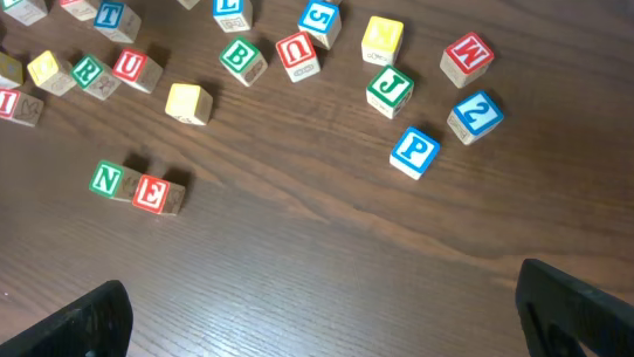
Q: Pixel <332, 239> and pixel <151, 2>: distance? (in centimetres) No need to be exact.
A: Around 33 centimetres
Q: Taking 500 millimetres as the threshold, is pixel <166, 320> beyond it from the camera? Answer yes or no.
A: No
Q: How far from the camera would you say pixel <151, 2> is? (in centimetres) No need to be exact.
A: Around 41 centimetres
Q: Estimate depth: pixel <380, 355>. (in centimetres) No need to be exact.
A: Around 32 centimetres
